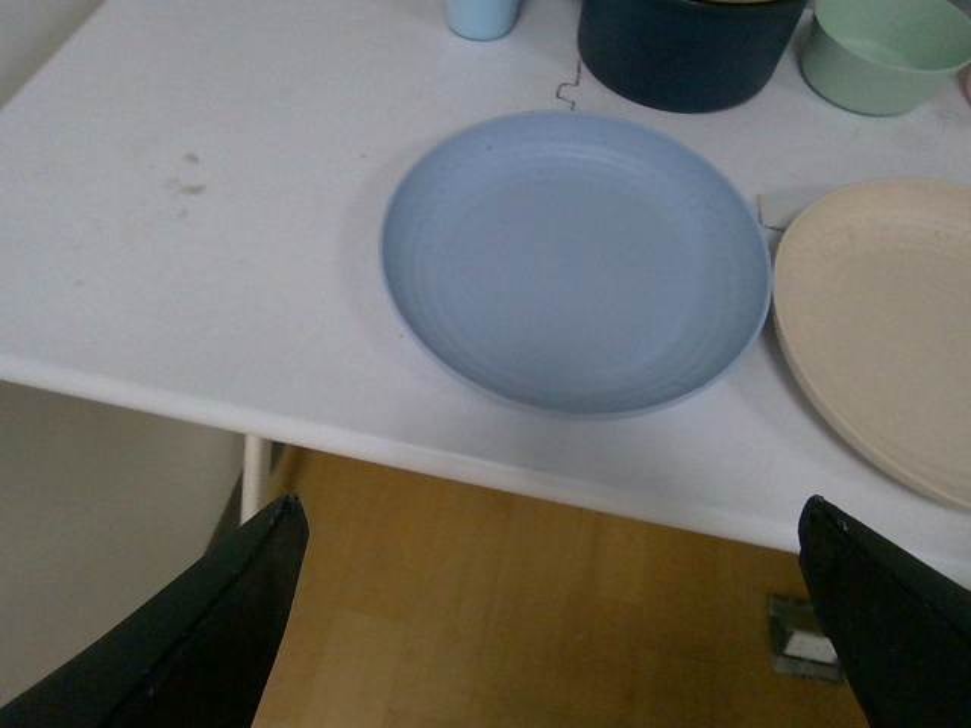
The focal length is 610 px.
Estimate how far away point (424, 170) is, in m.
0.371
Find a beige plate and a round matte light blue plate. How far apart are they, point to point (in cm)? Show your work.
Beige plate: pixel (874, 258), depth ≈ 37.3 cm
Round matte light blue plate: pixel (574, 261), depth ≈ 37.4 cm
Offset across the image ≈ 18.7 cm
Depth offset = 37.4 - 37.3 = 0.1 cm
Total distance = sqrt(offset across the image^2 + depth offset^2) = sqrt(18.7^2 + 0.1^2) = 18.7 cm
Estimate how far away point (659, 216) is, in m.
0.395
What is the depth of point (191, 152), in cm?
41.6
